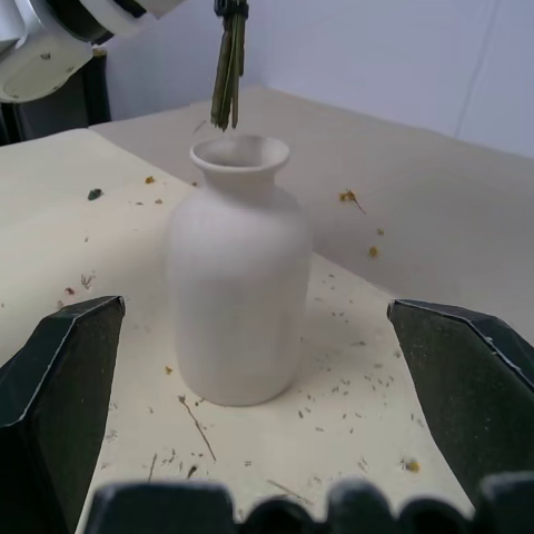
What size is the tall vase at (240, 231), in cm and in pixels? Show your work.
True span: about 14.6 cm
Edge pixels: (233, 405), (245, 136)
Span in the image = sqrt((245 - 233)^2 + (405 - 136)^2) = 269 px
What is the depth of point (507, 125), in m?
0.579
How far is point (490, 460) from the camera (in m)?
0.069
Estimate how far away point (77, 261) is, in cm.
37.5
